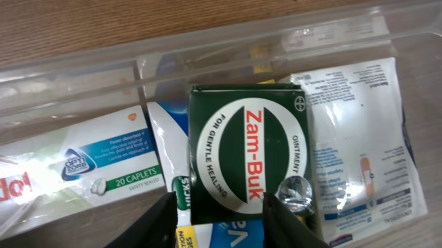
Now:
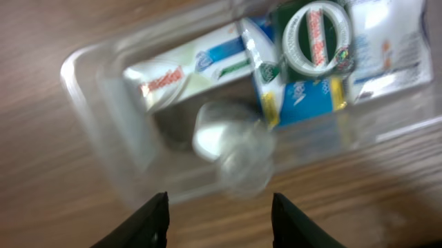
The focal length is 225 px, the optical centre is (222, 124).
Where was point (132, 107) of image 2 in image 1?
out of view
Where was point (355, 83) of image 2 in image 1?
[324, 219]
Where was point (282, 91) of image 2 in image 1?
[208, 227]
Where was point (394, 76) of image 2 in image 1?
[380, 210]
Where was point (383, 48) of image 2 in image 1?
[363, 166]
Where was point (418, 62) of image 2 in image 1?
[409, 188]
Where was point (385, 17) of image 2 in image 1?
[361, 123]
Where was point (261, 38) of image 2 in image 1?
[176, 138]
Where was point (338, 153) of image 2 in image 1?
out of view
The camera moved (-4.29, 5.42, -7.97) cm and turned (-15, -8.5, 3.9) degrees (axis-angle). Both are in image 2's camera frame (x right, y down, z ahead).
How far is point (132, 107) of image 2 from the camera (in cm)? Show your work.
Same point in image 1: out of view, so can't triangulate
Depth ≈ 25.2 cm
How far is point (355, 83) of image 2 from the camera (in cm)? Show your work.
Same point in image 1: (324, 219)
Lens distortion: small
Without the rotation = (324, 219) rotated by (15, 8.5, -3.9) degrees = (363, 152)
Disparity in y = 152 - 83 = 69 px
Pixels from centre = 152 - 124 = 28 px
Depth = (focal length × move down - pixels from centre × move ahead) / disparity = (225 × 5.42 - 28 × (-7.97)) / 69 = (1219.5 - (-223.16)) / 69 = 1442.66 / 69 = 20.9 cm
